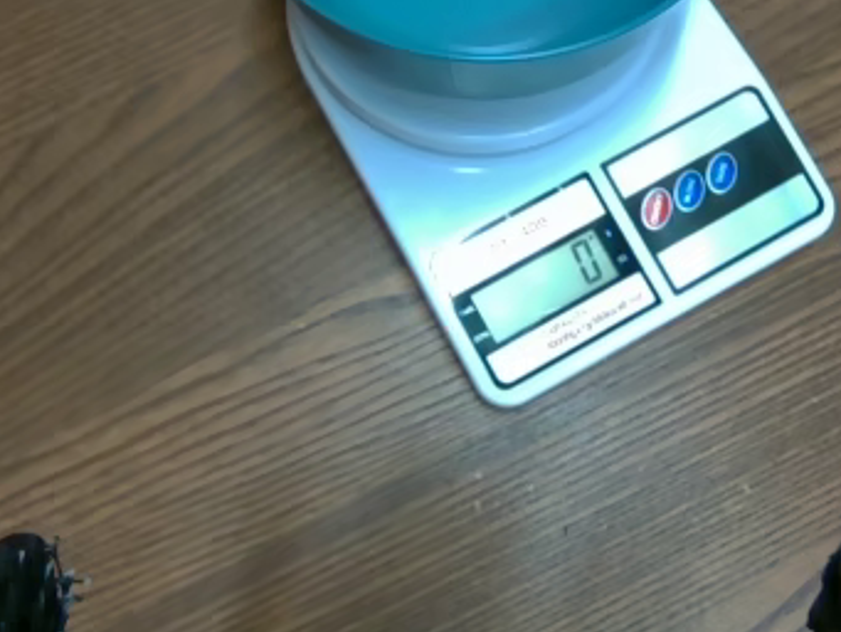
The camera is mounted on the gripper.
- distance, fingertips to the white scale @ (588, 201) (mm): 218
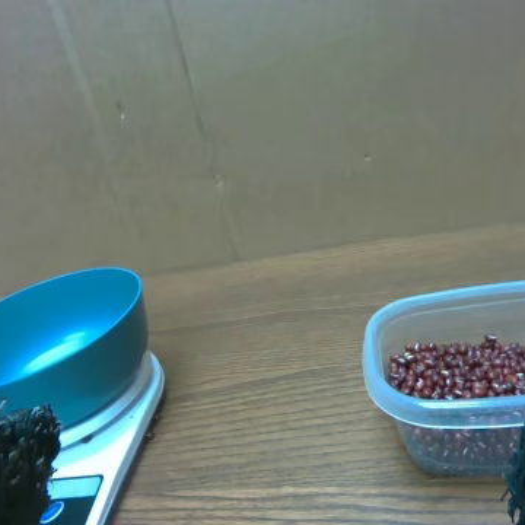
- distance, fingertips to the blue bowl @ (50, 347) (mm): 416
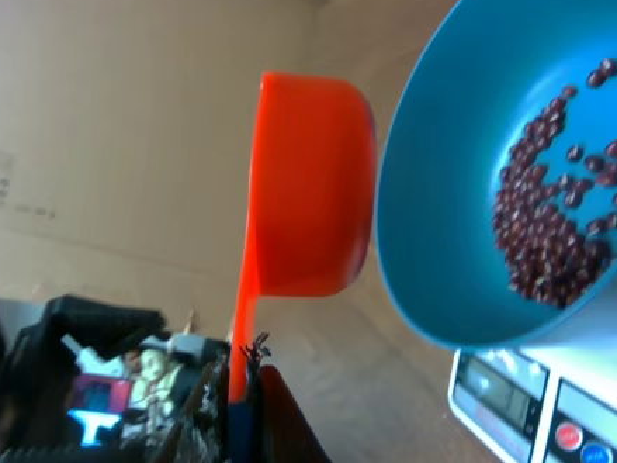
- distance, fingertips to the orange scoop (mm): 54
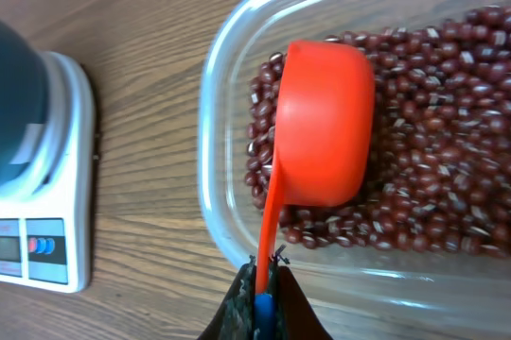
- distance, fingertips to the white scale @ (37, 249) (mm): 275
